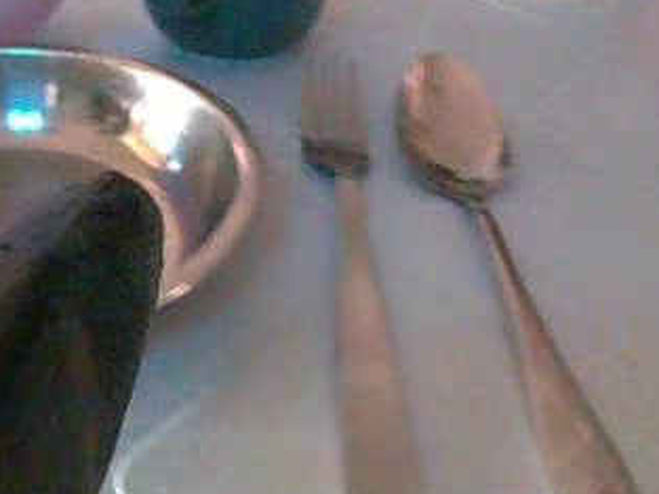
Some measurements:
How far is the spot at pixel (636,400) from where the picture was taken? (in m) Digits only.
0.213
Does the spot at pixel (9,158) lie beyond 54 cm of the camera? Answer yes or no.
no
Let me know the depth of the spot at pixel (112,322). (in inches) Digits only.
3.4
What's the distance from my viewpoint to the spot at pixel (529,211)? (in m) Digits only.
0.277
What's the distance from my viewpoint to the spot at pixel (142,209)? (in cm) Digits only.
9.5
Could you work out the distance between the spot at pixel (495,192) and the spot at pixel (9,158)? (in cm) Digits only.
15.3
